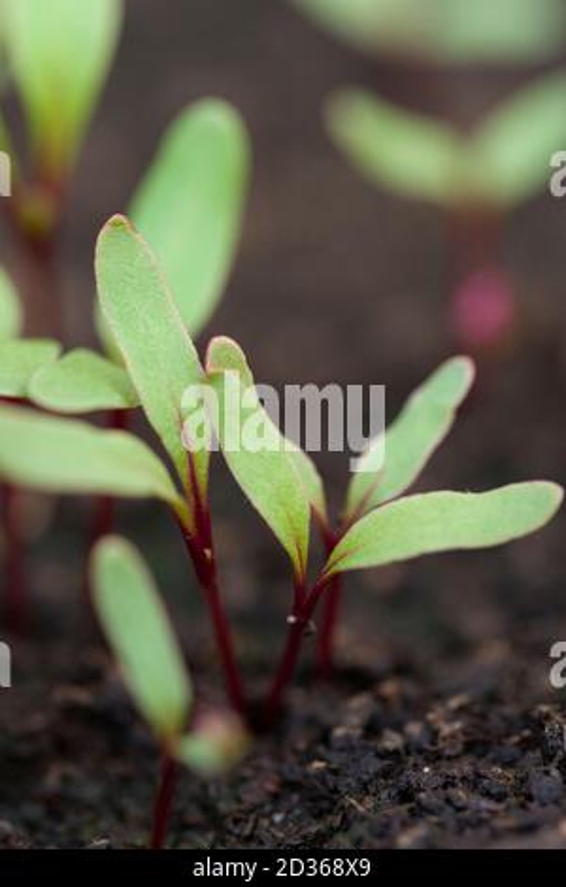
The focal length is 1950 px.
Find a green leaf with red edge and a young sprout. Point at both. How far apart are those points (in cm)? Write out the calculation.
Green leaf with red edge: pixel (149, 340), depth ≈ 20.4 cm
Young sprout: pixel (157, 676), depth ≈ 18.8 cm
Gap in the image plane ≈ 3.3 cm
Depth gap = 20.4 − 18.8 = 1.6 cm
Distance = √(gap in the image plane² + depth gap²) = √(3.3² + 1.6²) = 3.7 cm
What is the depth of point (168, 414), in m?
0.206
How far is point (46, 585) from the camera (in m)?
0.289
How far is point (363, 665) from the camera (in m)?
0.255
